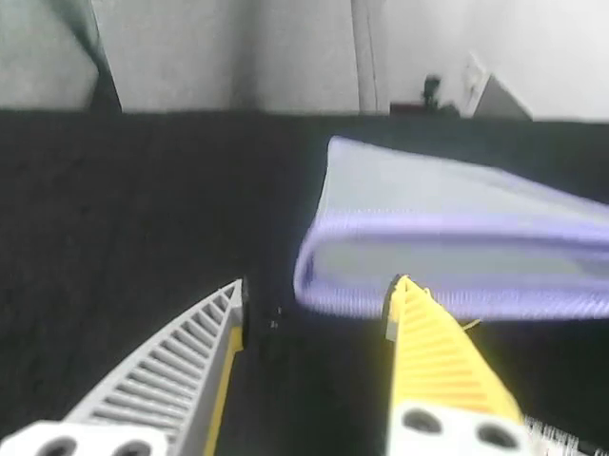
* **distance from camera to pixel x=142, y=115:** 34.9 centimetres
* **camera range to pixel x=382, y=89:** 58.3 centimetres
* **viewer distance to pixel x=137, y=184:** 30.9 centimetres
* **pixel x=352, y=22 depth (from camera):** 50.7 centimetres
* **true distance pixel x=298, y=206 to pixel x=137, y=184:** 11.6 centimetres
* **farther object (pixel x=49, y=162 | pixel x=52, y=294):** Pixel x=49, y=162
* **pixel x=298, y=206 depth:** 30.3 centimetres
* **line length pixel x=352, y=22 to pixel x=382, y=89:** 10.6 centimetres
